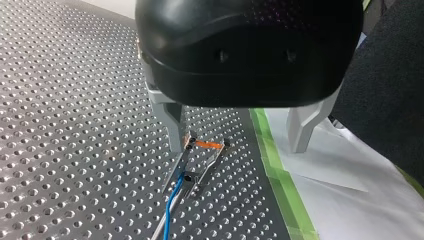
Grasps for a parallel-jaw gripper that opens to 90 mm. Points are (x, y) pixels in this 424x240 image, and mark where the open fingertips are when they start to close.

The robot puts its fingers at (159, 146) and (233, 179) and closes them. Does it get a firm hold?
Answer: Yes

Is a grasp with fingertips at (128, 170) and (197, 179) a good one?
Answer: No

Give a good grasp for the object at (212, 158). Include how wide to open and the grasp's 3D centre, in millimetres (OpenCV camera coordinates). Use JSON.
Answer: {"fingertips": [[141, 158], [238, 171]], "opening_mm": 81, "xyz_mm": [-17, 27, 232]}

